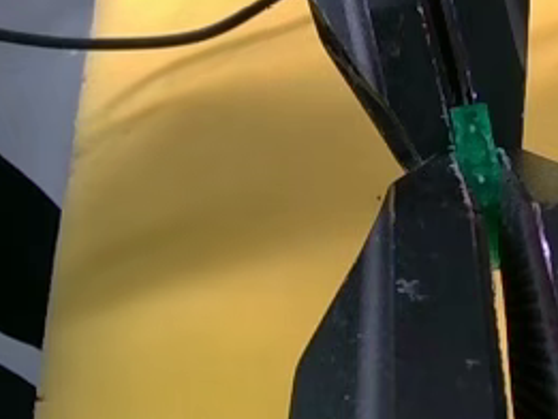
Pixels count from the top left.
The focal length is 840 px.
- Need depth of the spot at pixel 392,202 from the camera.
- 7.9 centimeters.
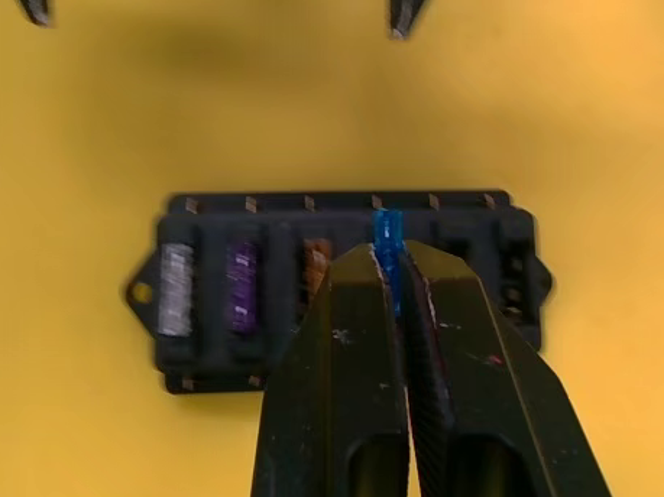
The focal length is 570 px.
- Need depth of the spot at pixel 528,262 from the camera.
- 14.0 centimeters.
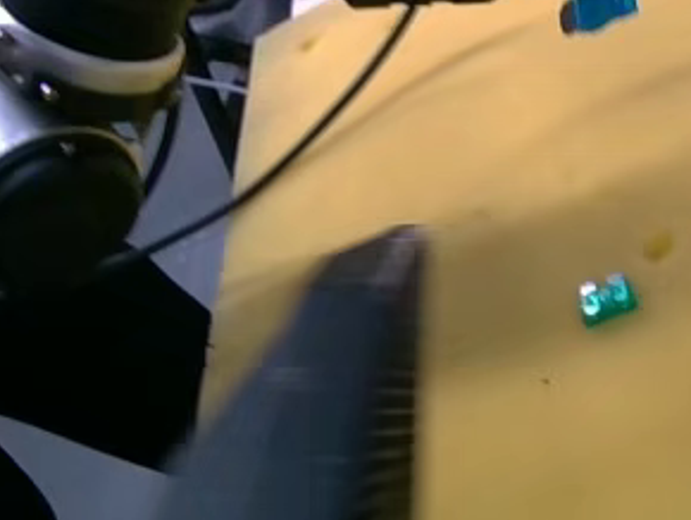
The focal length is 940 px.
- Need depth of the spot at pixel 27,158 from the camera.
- 31.7 centimeters.
